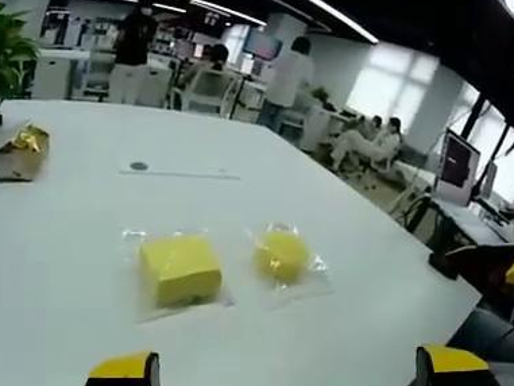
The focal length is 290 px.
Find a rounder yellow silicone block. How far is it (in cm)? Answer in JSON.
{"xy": [281, 255], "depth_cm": 41.3}
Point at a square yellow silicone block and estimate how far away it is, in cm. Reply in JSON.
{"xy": [180, 267], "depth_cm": 30.5}
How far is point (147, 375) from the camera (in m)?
0.08
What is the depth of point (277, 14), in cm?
537.4
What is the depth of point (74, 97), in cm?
228.2
